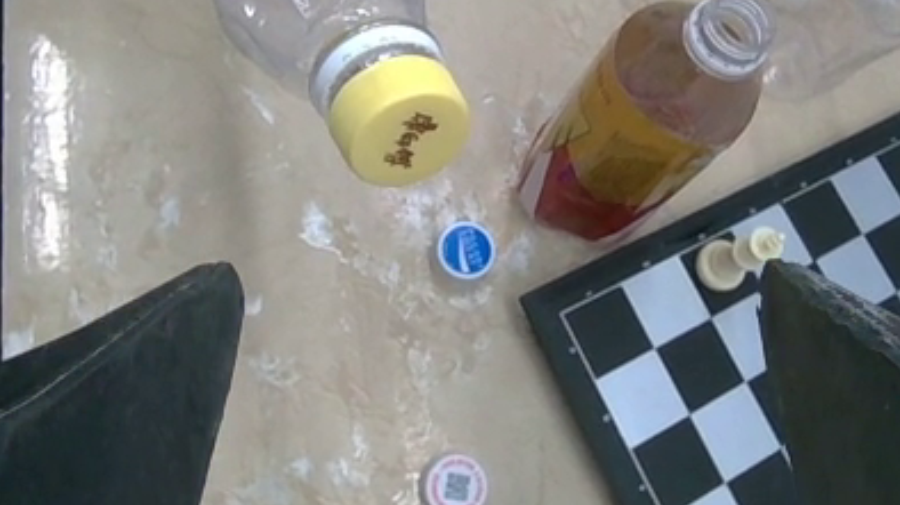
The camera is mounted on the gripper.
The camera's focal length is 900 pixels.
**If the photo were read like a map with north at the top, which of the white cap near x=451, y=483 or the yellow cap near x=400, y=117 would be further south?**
the white cap

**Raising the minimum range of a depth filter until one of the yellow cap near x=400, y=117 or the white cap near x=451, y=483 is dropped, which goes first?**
the yellow cap

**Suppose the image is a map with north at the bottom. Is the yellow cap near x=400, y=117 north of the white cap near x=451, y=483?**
no

